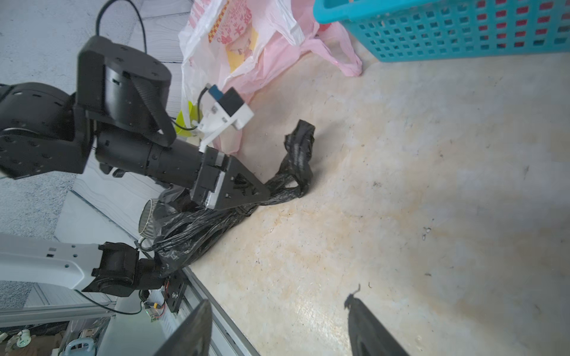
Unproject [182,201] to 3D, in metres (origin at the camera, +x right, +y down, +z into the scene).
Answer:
(-0.179, 0.023, 0.362)

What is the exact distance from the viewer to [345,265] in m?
0.218

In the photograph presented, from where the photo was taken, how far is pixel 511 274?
0.458 ft

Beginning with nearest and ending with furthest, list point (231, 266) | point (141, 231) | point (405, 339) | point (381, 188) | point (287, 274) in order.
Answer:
point (405, 339)
point (381, 188)
point (287, 274)
point (231, 266)
point (141, 231)

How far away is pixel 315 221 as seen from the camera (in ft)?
0.841

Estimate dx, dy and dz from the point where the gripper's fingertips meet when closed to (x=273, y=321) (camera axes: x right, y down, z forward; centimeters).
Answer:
(-1.1, 11.1, 16.5)

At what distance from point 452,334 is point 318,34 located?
395 mm

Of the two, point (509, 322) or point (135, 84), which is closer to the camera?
point (509, 322)

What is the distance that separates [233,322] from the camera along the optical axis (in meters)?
0.305

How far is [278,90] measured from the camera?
0.387 m

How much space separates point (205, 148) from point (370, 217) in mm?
202

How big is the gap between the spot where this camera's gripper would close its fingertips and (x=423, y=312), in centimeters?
14.4

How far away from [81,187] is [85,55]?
55.9 cm

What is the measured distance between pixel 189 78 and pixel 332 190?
33.6 cm

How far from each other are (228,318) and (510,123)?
0.393 meters

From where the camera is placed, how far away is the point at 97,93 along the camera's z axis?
0.183 m

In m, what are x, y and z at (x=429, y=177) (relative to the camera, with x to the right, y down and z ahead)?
(0.139, -0.009, 0.187)

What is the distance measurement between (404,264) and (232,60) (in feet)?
1.497

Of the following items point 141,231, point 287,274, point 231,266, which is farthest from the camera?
point 141,231

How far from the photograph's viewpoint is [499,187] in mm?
155

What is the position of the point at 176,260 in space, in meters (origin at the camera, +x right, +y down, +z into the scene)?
(-0.192, 0.123, 0.366)

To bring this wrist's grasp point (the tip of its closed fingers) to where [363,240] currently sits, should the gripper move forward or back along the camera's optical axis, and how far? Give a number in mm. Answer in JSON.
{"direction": "forward", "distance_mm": 117}

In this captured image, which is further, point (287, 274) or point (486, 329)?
point (287, 274)

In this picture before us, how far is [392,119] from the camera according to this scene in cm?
22.4

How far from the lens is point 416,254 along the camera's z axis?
179mm

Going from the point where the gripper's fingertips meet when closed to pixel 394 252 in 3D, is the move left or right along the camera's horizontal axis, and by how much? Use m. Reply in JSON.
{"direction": "right", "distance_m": 0.107}
